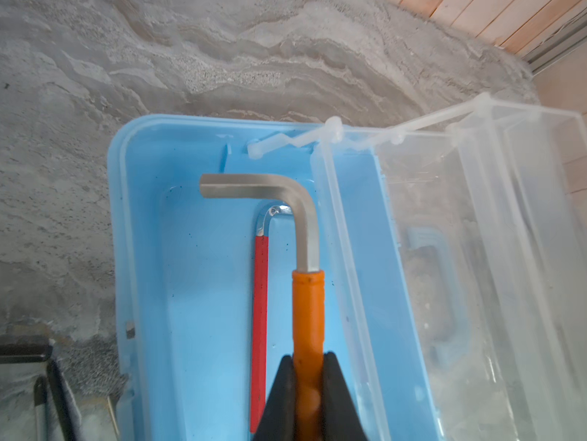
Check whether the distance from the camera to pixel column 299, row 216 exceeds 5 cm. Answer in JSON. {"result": true}
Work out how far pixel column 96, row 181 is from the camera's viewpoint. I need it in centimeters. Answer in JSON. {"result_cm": 17.8}
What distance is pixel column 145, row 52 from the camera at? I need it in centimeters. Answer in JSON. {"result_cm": 21.0}
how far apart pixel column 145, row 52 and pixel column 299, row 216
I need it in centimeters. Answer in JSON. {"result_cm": 21.2}
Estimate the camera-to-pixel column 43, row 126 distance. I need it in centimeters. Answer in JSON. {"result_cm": 17.5}
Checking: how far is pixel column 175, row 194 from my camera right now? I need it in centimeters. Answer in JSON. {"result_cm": 18.9}
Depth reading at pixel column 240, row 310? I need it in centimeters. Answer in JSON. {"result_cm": 18.7}
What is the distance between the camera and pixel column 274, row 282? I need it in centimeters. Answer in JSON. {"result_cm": 19.9}
